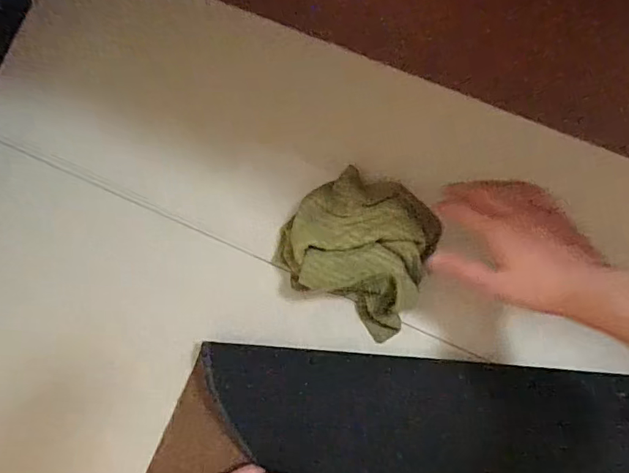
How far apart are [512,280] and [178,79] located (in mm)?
534

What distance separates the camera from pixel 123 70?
0.632 metres

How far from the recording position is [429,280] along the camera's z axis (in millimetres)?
477

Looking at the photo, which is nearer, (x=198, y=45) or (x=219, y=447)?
(x=219, y=447)

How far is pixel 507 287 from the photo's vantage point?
36.9 centimetres

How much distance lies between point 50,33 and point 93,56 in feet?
0.178

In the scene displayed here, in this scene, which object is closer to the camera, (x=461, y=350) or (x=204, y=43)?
(x=461, y=350)

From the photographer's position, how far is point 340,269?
1.450ft

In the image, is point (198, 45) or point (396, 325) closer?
point (396, 325)

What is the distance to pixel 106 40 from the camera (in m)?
0.610

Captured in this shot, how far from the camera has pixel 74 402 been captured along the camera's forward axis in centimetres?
76.1

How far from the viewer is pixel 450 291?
0.472m

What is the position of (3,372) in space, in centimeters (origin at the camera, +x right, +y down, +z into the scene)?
(-48.3, 21.1, 73.8)

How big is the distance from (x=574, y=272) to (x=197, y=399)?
369 mm

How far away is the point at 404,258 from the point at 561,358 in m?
0.174

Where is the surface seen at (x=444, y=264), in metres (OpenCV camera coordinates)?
(0.130, 0.028, 0.474)

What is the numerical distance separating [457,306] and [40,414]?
0.687 m

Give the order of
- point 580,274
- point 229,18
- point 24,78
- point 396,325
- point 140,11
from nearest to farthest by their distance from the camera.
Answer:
point 580,274 → point 396,325 → point 24,78 → point 140,11 → point 229,18

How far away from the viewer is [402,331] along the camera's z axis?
475 mm

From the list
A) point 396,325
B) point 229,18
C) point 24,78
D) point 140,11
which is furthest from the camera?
point 229,18

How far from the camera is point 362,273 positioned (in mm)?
441

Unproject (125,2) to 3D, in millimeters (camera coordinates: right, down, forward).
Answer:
(-244, -302, 614)

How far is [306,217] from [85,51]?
374 millimetres
